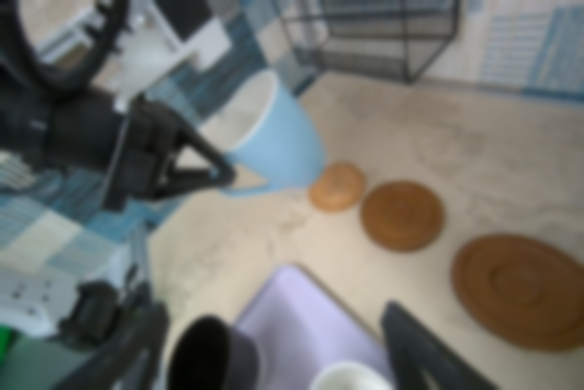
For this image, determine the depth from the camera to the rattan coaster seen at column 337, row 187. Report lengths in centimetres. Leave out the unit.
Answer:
41.5
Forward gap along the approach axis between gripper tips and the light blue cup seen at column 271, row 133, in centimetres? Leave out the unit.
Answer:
12.8
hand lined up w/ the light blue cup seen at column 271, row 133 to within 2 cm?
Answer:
No.
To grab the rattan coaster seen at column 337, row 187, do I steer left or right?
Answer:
right
